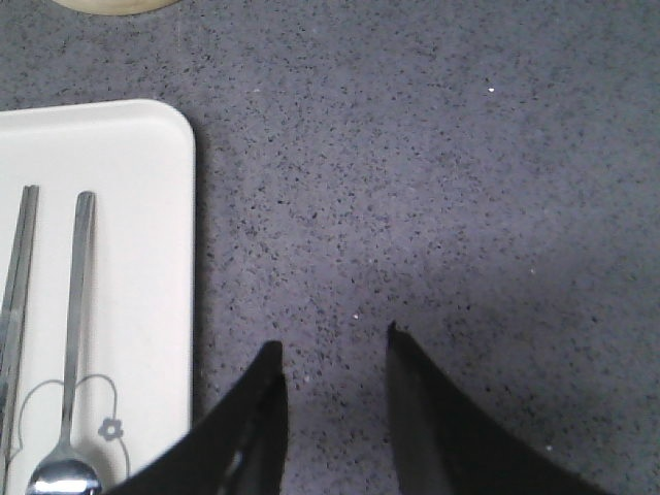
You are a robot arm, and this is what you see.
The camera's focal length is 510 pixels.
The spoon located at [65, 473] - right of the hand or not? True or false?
False.
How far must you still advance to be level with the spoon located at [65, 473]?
0.080m.
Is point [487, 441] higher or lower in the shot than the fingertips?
Lower.
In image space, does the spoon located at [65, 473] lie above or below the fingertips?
Below.
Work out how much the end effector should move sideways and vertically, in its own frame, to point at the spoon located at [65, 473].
0.121m to the left, 0.111m down.
